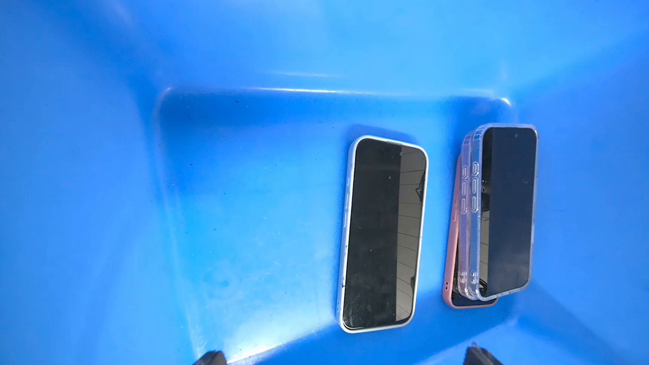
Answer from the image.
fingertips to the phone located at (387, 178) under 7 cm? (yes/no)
no
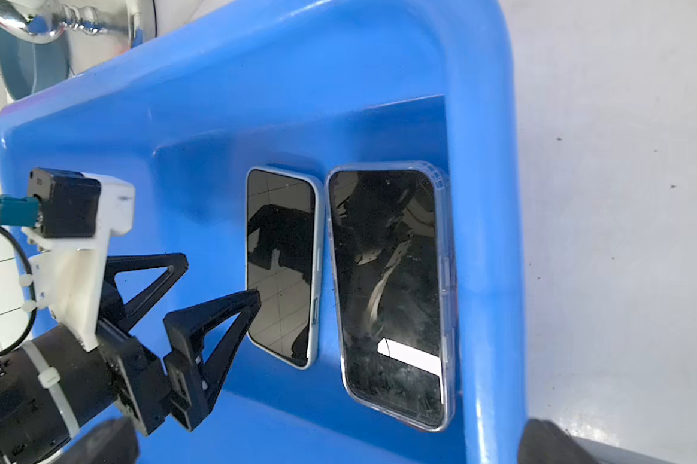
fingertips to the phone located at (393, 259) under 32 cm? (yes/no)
yes
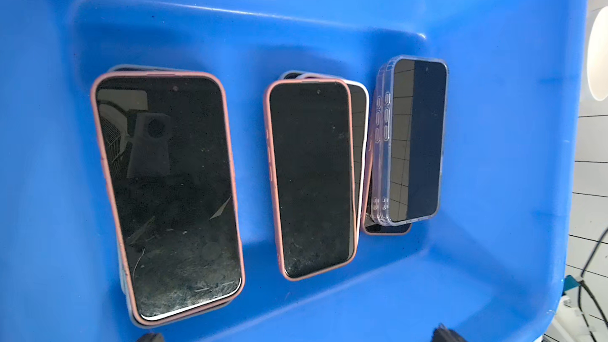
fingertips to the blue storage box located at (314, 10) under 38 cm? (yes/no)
yes
